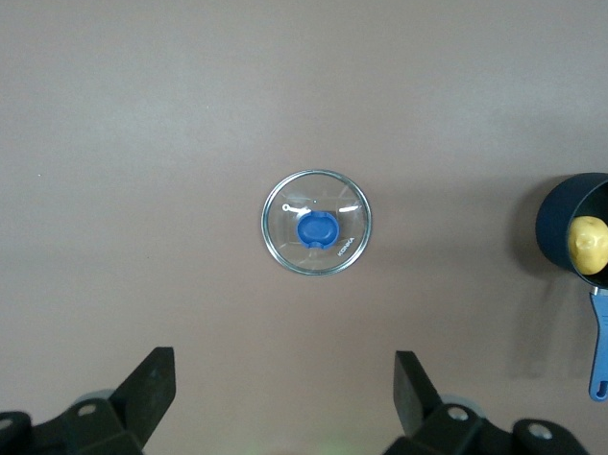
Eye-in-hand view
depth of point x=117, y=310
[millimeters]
From the viewpoint of this photo, point x=117, y=310 is 626 mm away.
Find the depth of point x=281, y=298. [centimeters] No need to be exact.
From where the picture was taken, point x=281, y=298 is about 62 cm away.
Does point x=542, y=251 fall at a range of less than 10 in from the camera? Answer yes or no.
no
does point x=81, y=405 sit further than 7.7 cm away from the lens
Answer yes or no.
yes
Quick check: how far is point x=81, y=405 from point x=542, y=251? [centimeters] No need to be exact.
Measured in 3D, the distance from point x=81, y=405 to point x=542, y=251 is 67 cm.
